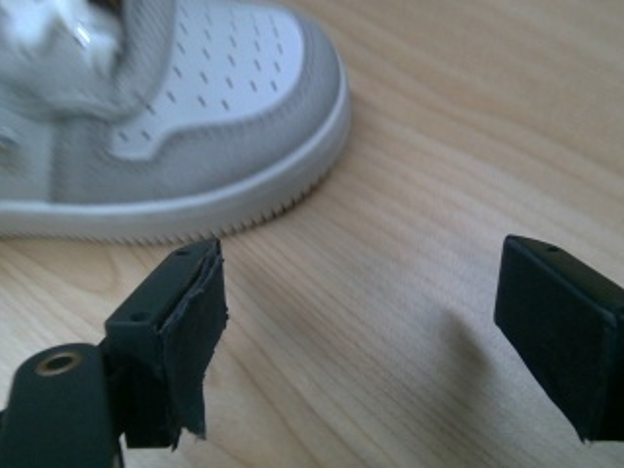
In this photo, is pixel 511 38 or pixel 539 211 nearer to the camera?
pixel 539 211

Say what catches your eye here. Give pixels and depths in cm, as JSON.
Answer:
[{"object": "stiffer rubber sole", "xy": [236, 199], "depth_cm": 11.6}]

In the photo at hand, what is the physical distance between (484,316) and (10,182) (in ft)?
0.412

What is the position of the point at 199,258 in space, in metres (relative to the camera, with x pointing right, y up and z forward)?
(-0.022, -0.005, 0.083)

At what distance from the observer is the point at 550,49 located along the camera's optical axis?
0.541 feet

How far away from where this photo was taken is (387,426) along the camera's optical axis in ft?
0.335

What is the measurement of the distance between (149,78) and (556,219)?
12.2cm

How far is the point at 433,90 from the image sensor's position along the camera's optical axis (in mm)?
156

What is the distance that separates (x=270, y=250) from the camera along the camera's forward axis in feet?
0.413

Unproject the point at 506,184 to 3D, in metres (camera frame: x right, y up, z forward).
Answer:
(0.063, 0.016, 0.135)

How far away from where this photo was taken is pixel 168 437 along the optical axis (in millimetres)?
65

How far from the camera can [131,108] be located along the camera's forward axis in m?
0.100

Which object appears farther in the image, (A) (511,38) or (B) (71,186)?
(A) (511,38)

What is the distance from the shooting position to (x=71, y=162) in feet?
0.333

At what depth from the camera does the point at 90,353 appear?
2.47 inches
